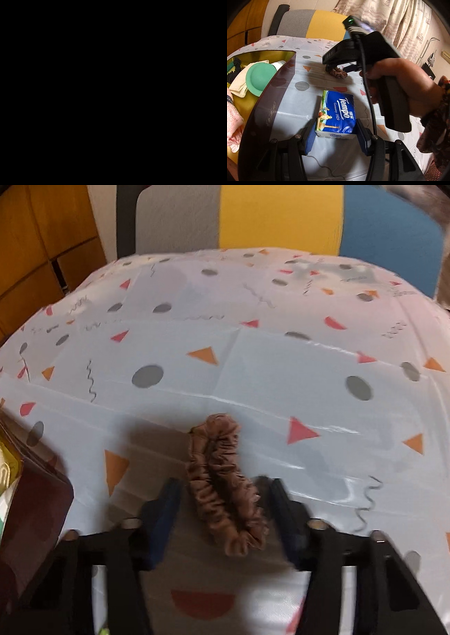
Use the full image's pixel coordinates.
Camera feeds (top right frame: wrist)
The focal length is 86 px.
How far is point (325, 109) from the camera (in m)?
0.114
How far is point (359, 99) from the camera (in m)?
0.200
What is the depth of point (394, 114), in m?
0.089
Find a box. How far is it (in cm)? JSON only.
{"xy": [273, 89], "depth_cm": 8.1}
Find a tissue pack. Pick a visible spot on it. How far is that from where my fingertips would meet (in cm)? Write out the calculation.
Where the fingertips would meet: at (336, 119), depth ≈ 13.1 cm
Tissue pack: at (337, 112), depth ≈ 11.3 cm
Forward = object depth - fingertip depth = 11.3 - 13.1 = -1.8 cm
Right of the fingertips ≈ 0.1 cm
Down from the fingertips ≈ -1.4 cm
Straight-line distance = √(forward² + right² + down²) = √((-1.8)² + 0.1² + (-1.4)²) = 2.3 cm
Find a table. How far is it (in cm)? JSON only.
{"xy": [305, 72], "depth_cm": 20.2}
